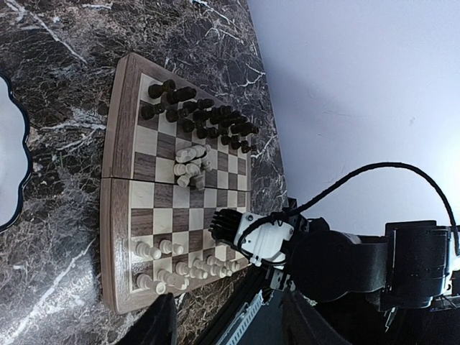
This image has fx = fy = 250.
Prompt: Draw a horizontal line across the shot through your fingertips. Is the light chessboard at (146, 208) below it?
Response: no

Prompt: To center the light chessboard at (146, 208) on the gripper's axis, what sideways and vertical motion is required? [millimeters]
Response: 87 millimeters left, 52 millimeters down

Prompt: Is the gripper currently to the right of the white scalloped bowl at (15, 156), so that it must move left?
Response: yes

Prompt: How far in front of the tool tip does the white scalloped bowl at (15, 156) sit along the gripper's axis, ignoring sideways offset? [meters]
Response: about 0.067 meters

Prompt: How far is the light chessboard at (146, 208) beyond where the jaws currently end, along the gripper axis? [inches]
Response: about 6.1 inches

